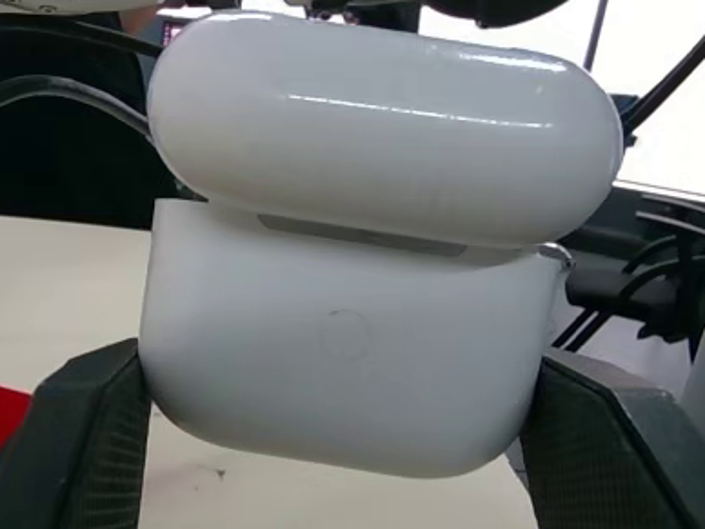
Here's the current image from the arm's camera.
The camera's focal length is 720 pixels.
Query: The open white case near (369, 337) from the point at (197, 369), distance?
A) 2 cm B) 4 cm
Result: A)
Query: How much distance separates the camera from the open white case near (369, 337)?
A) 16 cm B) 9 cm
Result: B)
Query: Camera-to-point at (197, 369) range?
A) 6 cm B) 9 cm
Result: B)
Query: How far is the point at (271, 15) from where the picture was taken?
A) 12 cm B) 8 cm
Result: B)
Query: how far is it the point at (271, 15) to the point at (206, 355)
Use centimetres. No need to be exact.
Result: 4 cm
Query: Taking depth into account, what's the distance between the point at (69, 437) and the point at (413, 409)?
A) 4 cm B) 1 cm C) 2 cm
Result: A)
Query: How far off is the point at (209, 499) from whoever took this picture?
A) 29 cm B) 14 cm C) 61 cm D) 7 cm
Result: A)
